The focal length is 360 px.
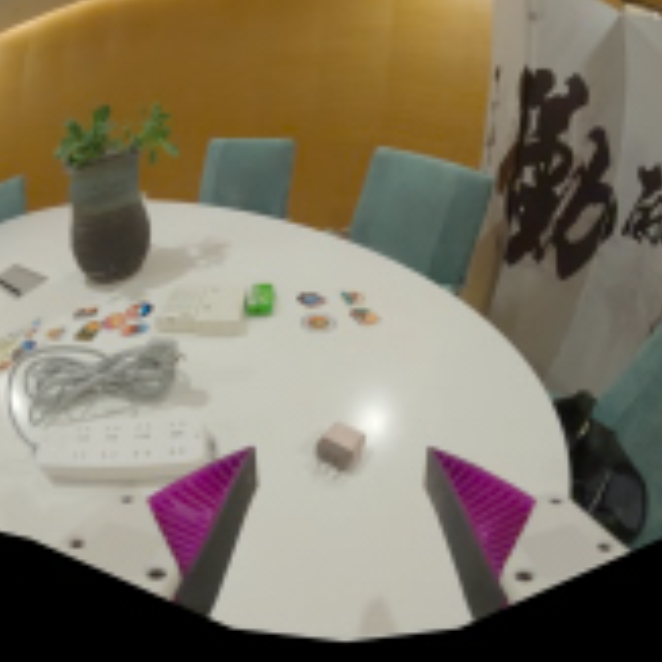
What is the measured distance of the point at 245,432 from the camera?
0.40 meters

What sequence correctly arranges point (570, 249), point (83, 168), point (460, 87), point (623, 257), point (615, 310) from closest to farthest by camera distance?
point (83, 168) < point (623, 257) < point (615, 310) < point (570, 249) < point (460, 87)

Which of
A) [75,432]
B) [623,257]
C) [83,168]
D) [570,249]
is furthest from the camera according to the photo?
[570,249]

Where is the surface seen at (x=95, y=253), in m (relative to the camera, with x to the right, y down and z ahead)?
(-0.491, -0.155, 0.605)

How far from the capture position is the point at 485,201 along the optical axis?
0.98 m

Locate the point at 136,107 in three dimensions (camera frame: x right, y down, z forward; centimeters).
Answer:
(-169.3, -187.4, 221.9)

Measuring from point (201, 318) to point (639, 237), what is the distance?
1.33 metres

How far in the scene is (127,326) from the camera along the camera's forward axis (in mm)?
556

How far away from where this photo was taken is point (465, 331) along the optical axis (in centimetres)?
61.2

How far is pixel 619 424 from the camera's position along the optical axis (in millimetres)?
522

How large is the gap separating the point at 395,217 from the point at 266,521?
1.10 metres

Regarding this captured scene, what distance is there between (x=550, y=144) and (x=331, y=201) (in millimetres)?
1915

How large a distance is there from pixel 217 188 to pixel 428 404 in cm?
147.2

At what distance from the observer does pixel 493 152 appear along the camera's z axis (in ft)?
3.93

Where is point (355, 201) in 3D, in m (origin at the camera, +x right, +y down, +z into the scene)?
(0.179, -0.978, 2.554)

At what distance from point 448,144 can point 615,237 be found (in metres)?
1.43

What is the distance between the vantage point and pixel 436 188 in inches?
42.15

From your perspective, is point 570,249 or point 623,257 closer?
point 623,257

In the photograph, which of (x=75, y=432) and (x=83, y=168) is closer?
(x=75, y=432)

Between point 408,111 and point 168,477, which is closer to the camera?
point 168,477

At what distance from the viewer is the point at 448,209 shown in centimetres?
105.2

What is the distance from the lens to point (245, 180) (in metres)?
1.48

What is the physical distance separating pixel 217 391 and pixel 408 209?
953 mm
